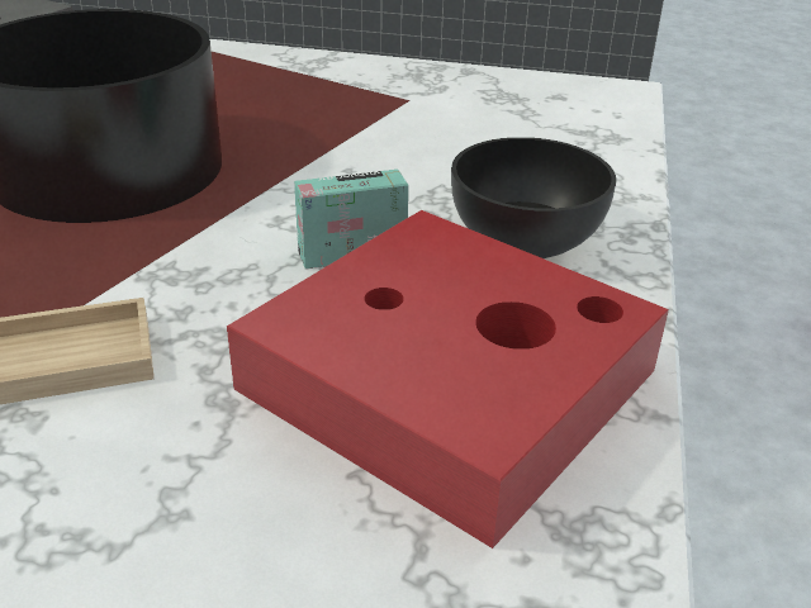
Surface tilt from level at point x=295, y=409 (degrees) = 90
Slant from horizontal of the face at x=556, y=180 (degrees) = 67
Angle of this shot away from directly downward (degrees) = 55
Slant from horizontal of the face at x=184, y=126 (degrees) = 90
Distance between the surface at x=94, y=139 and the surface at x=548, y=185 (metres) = 0.24
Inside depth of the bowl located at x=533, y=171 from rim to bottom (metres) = 0.03
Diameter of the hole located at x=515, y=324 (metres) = 0.03
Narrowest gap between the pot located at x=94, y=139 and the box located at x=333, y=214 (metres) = 0.09
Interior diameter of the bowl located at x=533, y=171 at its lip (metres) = 0.08
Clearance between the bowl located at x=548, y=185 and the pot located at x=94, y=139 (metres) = 0.14
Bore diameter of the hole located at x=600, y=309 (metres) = 0.02
